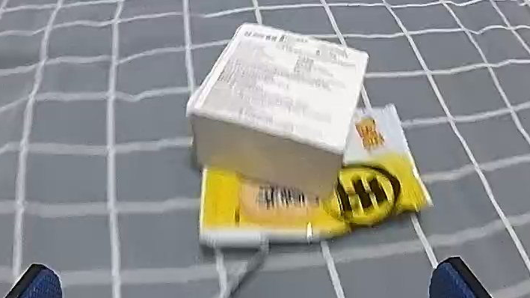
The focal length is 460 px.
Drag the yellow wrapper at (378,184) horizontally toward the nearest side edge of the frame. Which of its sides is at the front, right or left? Right
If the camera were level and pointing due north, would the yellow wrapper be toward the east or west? East
